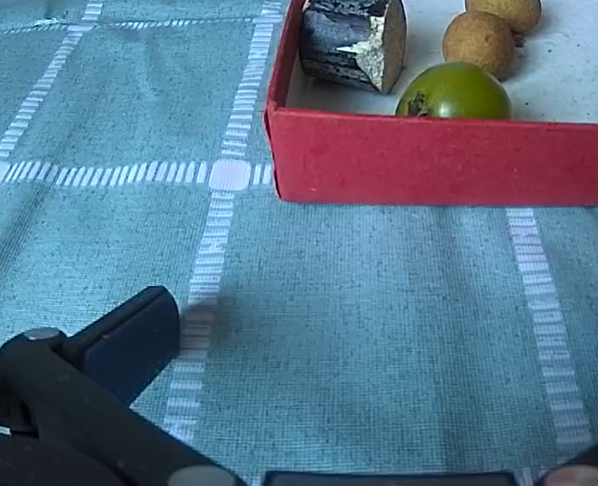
Estimate how far from the lens the point at (327, 25) is.

0.204 m

Estimate how far from the lens the point at (378, 414) is.

0.142 m

Estimate how far from the lens the point at (68, 266) is.

0.182 m

Estimate how far from the lens the point at (122, 318) is.

0.124 m

Estimate how far from the lens the point at (588, 326) is.

0.152 m

